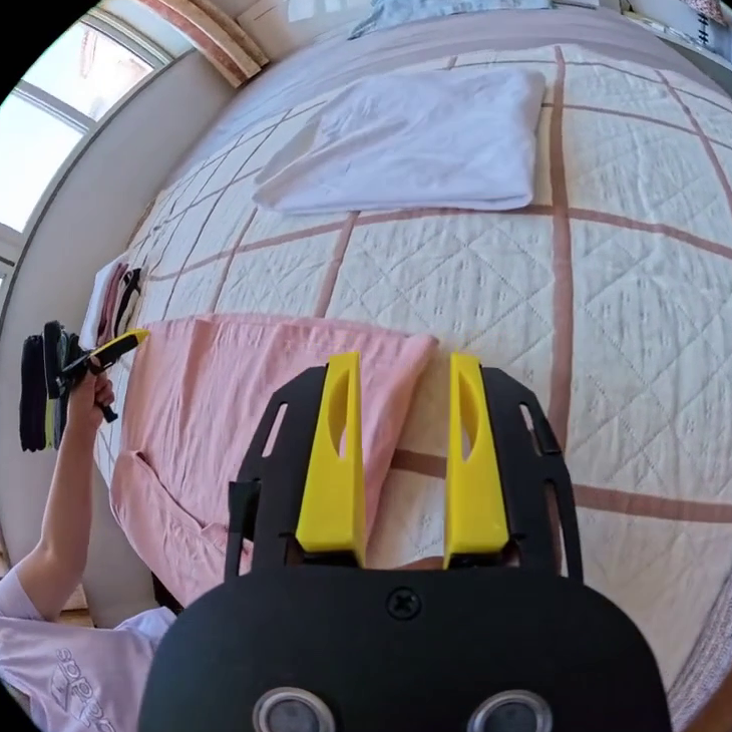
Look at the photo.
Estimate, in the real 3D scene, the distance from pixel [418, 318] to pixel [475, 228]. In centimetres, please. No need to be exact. around 7 centimetres
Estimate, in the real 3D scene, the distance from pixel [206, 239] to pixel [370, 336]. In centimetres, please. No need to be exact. around 36 centimetres
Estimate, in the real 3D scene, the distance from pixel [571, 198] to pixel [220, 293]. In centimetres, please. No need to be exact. around 34 centimetres
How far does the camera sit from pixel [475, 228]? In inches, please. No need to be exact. around 7 inches
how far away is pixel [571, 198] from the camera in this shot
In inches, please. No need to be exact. around 5 inches
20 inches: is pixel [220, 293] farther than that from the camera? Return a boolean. false
